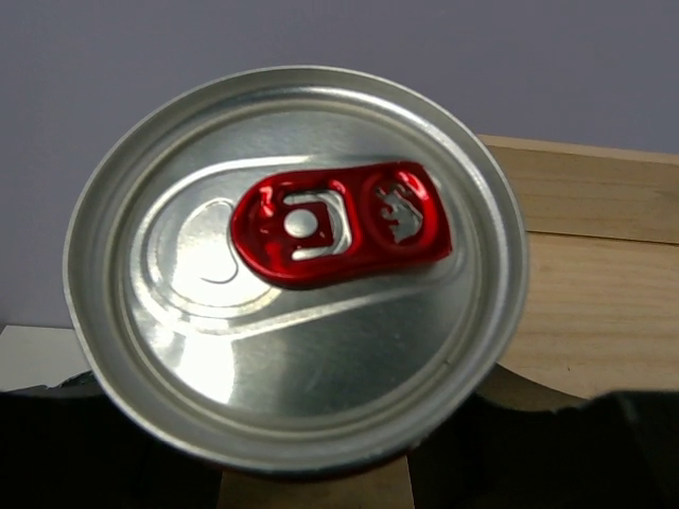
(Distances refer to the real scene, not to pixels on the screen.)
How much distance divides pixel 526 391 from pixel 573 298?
0.214 m

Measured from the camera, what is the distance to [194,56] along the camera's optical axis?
337 mm

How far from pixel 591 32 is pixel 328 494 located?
37.6 cm

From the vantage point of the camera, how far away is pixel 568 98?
0.362 meters

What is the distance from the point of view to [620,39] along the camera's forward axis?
32.8cm

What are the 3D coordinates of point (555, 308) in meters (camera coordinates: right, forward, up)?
(0.111, 0.211, -0.026)

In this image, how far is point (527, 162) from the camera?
0.216 m

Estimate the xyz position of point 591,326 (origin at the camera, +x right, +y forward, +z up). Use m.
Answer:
(0.127, 0.206, -0.035)

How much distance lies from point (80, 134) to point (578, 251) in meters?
0.431

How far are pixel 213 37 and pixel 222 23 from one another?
13 millimetres

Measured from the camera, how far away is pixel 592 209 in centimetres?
23.6

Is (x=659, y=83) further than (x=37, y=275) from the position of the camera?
No

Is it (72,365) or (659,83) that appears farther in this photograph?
(72,365)

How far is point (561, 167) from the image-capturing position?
0.219m

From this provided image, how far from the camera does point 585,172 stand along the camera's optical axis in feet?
0.724

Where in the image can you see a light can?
(297, 276)

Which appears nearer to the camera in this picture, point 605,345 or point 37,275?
point 605,345

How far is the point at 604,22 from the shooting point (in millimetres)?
319
